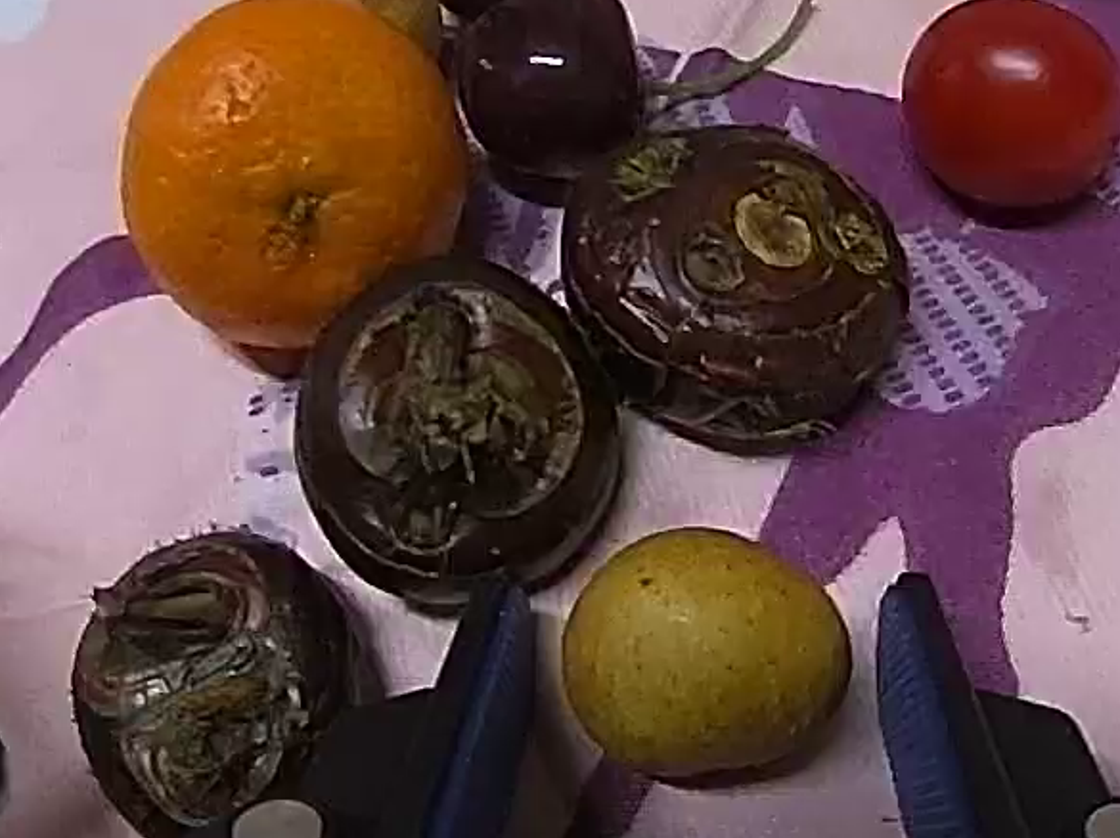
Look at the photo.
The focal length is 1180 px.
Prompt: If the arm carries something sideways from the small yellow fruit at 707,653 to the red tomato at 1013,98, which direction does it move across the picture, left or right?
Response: right

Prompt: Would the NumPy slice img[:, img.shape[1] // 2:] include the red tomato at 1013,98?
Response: yes

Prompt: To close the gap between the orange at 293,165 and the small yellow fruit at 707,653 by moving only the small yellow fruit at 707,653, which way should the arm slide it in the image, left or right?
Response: left

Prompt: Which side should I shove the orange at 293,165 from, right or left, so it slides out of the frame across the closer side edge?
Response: right

